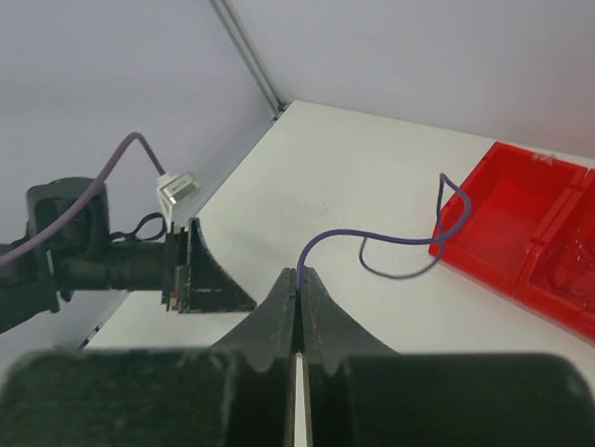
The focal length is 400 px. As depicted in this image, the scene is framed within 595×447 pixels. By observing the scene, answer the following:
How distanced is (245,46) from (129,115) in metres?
0.29

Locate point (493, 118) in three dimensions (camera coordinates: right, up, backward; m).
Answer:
(0.307, 0.164, -0.618)

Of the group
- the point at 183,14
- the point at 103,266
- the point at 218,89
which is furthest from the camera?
the point at 218,89

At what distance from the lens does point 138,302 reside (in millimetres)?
770

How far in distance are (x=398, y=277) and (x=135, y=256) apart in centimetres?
36.2

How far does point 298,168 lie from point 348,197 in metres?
0.14

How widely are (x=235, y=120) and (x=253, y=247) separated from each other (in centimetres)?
35.2

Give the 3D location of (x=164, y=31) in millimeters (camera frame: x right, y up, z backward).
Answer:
(-248, 359, -746)

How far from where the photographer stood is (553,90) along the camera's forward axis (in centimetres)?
51.9

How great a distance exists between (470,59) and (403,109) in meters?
0.18

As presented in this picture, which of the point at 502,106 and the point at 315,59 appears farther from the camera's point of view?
the point at 315,59

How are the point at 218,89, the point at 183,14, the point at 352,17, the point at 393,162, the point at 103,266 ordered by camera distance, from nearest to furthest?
the point at 103,266 → the point at 352,17 → the point at 393,162 → the point at 183,14 → the point at 218,89

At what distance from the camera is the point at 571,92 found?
0.51 m

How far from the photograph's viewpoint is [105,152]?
2.440 feet

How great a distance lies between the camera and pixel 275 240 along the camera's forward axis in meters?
0.72

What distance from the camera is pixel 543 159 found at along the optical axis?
1.650 ft

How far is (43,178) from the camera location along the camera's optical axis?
2.241ft

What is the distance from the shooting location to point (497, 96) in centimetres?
58.0

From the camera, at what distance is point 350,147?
772mm

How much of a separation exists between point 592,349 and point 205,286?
0.43 meters

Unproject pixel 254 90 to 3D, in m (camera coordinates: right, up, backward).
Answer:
(-0.101, 0.313, -0.941)

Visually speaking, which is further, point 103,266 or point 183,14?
point 183,14

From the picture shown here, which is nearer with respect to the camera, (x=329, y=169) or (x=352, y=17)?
(x=352, y=17)
